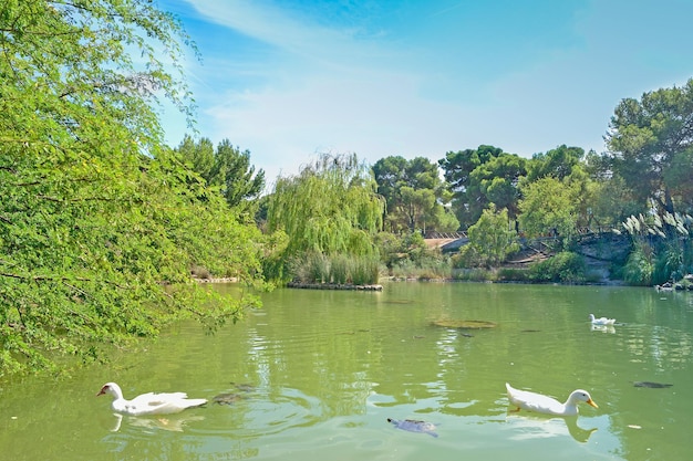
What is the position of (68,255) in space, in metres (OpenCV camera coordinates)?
(-2.15, 0.20, 4.35)

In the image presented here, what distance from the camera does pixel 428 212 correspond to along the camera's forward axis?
5625cm

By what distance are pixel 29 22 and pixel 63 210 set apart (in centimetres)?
158

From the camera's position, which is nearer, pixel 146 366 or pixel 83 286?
pixel 83 286

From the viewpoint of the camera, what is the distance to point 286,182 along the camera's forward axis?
25906 millimetres

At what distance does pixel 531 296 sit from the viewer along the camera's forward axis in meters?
21.0

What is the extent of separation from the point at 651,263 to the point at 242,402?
26879 millimetres

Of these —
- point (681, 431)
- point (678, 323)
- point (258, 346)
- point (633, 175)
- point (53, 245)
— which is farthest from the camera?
point (633, 175)

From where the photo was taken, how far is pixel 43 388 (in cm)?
643

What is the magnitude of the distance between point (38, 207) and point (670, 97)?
122 ft

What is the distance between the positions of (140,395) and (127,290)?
1.74 m

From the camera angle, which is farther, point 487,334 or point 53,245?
point 487,334

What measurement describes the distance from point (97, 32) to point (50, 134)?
2.26m

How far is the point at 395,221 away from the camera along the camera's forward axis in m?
59.0

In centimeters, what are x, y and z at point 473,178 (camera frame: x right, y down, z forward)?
(1161, -476, 5166)

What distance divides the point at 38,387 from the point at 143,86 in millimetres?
3735

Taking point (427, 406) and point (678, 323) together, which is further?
point (678, 323)

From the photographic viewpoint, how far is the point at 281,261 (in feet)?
81.0

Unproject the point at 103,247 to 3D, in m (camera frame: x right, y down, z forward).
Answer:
(-2.09, 0.14, 4.86)

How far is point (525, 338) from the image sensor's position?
10.5m

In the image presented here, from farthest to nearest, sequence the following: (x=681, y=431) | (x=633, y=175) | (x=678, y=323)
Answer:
1. (x=633, y=175)
2. (x=678, y=323)
3. (x=681, y=431)

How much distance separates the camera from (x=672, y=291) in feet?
75.4

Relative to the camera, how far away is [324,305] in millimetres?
16641
